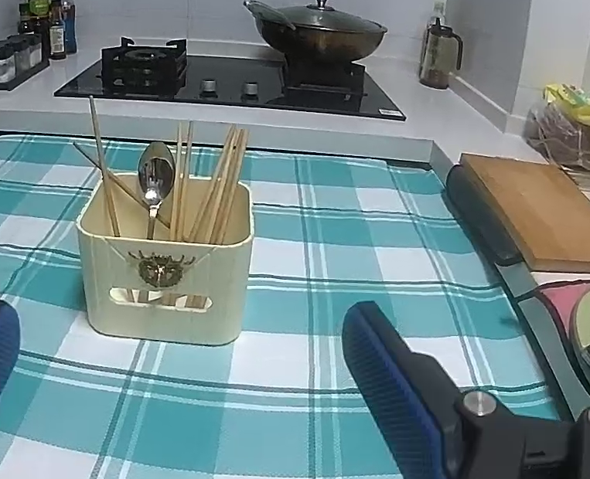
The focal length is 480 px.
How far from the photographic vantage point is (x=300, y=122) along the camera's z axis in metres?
0.878

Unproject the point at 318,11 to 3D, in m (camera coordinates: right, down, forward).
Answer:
(0.072, -0.513, 1.003)

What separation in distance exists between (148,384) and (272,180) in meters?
0.445

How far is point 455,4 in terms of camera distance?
3.938ft

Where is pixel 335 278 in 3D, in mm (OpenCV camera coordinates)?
(51, 48, 586)

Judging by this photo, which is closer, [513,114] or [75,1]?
[513,114]

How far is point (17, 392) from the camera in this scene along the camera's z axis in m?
0.363

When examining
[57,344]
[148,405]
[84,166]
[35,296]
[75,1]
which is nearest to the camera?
[148,405]

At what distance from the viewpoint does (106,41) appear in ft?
4.096

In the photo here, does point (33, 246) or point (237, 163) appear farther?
point (33, 246)

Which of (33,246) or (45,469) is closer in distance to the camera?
(45,469)

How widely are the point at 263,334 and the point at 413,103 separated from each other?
2.580ft

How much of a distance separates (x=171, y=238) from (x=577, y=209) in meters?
0.598

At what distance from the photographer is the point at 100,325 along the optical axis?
44.2 cm

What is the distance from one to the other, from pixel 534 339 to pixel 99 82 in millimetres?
969

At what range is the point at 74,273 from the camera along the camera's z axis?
516 millimetres

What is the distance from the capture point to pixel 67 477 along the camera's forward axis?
1.019ft

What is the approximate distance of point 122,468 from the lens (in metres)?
0.331

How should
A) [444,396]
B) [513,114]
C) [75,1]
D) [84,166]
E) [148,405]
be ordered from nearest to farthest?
[444,396]
[148,405]
[84,166]
[513,114]
[75,1]

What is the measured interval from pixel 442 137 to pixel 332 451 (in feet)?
2.263

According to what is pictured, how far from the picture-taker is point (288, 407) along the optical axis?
41.8 cm

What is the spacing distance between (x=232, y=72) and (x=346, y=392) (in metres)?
0.903

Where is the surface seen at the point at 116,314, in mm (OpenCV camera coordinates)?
(-168, 75, 433)
